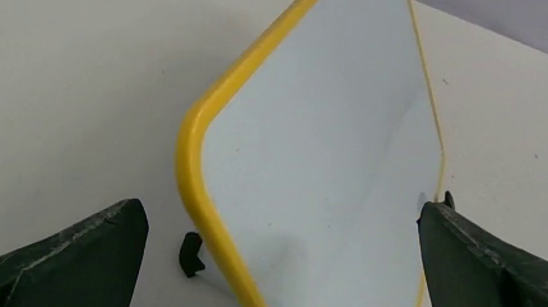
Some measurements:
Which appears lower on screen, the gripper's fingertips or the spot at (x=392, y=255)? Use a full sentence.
The spot at (x=392, y=255) is lower in the picture.
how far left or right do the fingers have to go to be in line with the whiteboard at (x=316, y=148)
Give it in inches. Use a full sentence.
The left/right gap between the gripper fingers and the whiteboard at (x=316, y=148) measures 0.5 in right.
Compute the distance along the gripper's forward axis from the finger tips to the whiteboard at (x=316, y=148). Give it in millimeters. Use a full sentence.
The forward offset of the whiteboard at (x=316, y=148) from the gripper's fingertips along the gripper's axis is 49 mm.
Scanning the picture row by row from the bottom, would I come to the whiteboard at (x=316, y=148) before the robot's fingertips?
No.
